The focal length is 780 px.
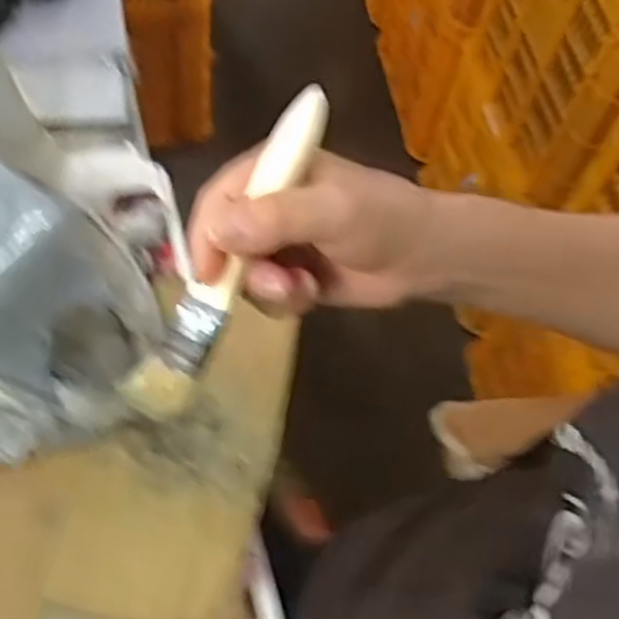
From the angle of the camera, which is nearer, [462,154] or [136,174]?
[136,174]

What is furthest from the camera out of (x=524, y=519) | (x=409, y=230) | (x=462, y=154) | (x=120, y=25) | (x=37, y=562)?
(x=462, y=154)

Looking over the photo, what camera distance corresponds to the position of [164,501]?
535mm

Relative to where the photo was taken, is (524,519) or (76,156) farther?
(76,156)

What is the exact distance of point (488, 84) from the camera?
131.8 centimetres

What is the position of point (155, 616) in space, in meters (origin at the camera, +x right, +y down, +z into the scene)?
(-0.099, 0.196, 0.504)

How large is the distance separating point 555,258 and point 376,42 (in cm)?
166.9

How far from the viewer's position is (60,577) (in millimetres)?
506

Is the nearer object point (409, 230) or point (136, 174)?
point (409, 230)

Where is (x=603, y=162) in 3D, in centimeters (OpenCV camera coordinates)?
(37.3, -19.1, 102.9)

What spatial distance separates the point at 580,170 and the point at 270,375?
26.12 inches

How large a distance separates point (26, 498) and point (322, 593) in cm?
20.7

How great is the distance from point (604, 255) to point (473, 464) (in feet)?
1.375

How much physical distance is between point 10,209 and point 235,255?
271mm

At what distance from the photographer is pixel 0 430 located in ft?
1.770

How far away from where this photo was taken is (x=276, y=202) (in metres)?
0.305

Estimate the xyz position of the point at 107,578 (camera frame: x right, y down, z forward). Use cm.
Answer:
(-13.3, 17.5, 51.0)

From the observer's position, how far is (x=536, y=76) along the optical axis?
1.236 m

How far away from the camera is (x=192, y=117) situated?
1513mm

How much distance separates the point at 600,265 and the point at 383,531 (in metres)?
0.204

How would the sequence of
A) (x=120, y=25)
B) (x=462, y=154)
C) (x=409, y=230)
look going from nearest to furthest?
(x=409, y=230), (x=120, y=25), (x=462, y=154)

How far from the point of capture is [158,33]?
135.7 cm

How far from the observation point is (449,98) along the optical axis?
1.446 metres
